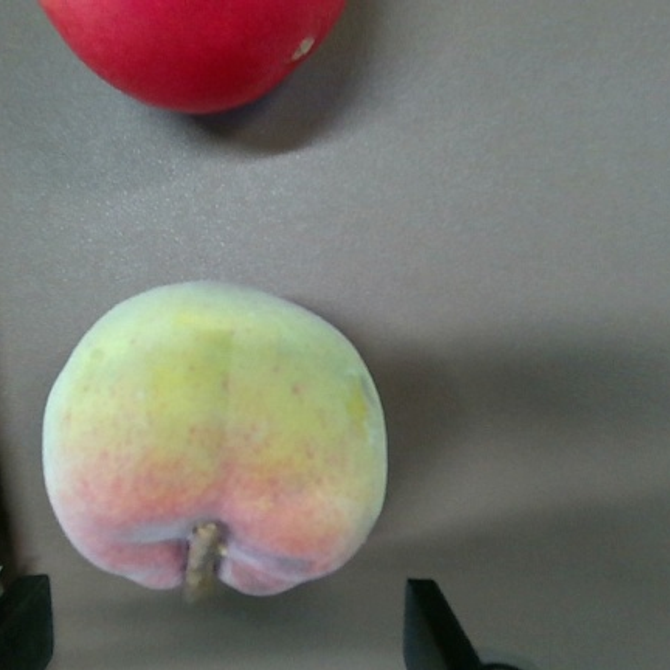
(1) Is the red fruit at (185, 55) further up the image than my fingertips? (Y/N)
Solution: Y
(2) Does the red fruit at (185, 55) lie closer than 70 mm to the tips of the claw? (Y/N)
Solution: N
